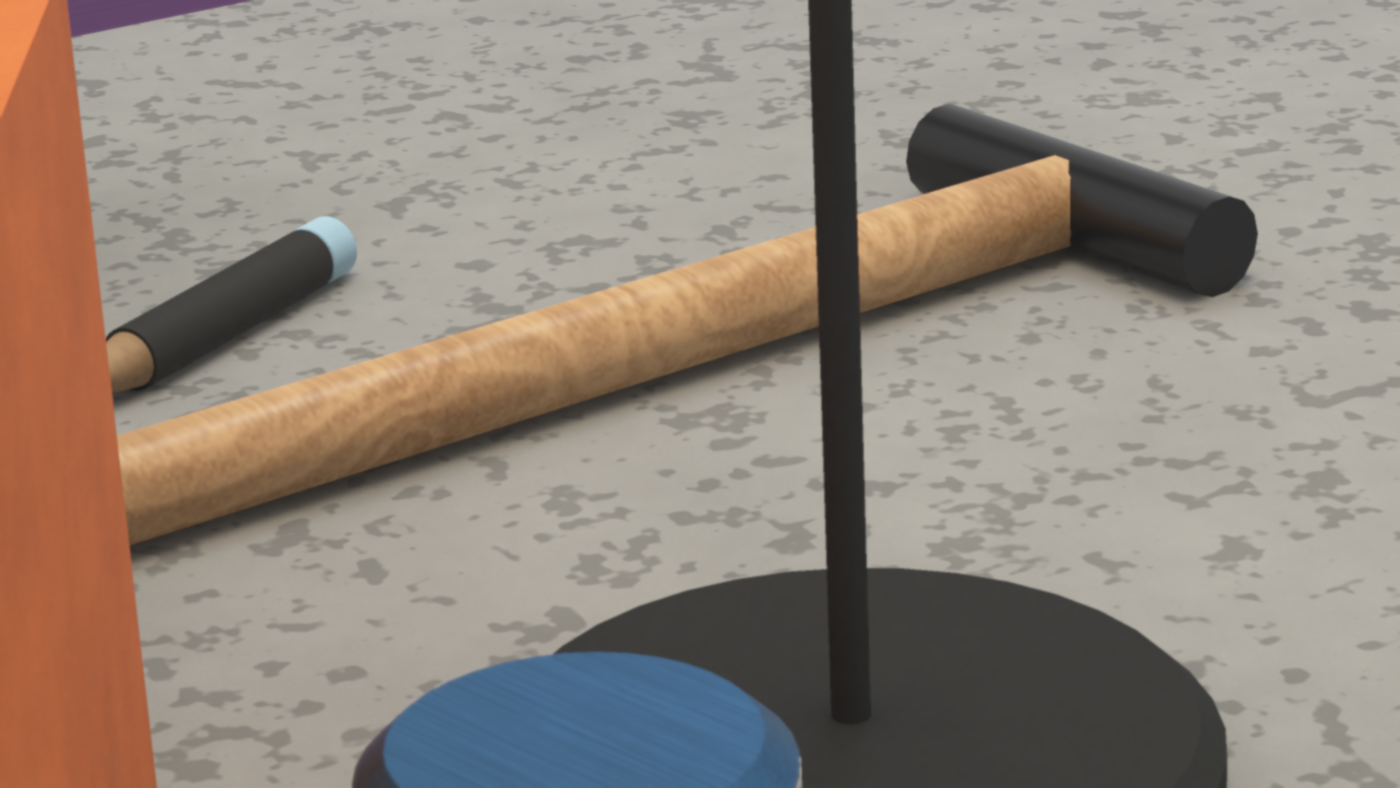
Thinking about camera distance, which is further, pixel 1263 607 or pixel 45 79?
pixel 1263 607

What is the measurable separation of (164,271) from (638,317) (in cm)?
17.1

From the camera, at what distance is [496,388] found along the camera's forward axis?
835mm

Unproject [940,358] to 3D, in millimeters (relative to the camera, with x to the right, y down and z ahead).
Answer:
(60, -9, 882)

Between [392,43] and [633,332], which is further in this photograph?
[392,43]

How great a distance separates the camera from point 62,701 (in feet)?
1.830

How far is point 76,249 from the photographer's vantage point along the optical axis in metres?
0.607

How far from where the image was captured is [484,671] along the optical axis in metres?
0.433

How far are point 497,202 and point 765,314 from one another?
0.501ft

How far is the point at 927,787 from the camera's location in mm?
640

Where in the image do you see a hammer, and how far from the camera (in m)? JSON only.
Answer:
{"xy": [690, 318], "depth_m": 0.866}

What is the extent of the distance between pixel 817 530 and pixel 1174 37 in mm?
390

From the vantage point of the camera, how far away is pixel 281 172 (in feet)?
3.416

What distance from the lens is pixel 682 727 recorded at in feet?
1.367

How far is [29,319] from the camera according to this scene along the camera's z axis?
548 millimetres

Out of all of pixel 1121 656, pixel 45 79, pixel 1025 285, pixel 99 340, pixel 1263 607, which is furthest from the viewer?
pixel 1025 285

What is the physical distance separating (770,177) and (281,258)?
162mm

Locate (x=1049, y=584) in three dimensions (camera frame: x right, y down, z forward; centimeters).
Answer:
(7.5, 4.1, 75.9)
